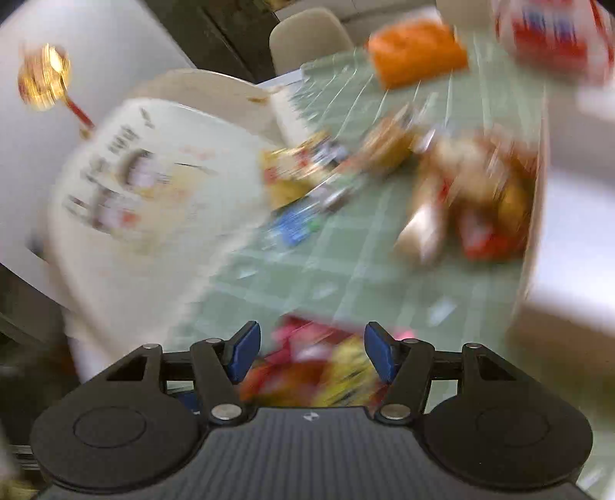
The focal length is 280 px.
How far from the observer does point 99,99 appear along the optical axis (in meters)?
1.192

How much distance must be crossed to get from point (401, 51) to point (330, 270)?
34.5cm

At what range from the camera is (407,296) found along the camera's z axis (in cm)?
21.0

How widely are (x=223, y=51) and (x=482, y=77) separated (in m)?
1.726

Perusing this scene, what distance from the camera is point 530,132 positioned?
0.746 feet

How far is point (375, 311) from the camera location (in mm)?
216

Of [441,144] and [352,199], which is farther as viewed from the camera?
[352,199]

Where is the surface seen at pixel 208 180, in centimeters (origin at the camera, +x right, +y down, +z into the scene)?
(-12.6, -9.7, 32.6)

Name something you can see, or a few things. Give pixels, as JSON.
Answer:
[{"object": "red packet", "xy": [315, 365]}]

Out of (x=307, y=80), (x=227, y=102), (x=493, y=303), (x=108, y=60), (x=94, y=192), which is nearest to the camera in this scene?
(x=493, y=303)

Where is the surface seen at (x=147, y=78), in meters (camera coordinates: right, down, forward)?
(-1.086, -1.198, 1.386)

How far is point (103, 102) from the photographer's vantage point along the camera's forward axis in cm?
122.1

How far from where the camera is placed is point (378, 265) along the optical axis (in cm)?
23.6

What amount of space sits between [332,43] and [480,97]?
1029 mm

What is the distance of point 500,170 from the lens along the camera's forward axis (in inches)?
6.43

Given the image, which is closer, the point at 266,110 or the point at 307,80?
the point at 266,110

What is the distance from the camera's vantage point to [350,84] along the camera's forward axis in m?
0.456

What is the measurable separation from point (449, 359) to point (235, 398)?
68mm
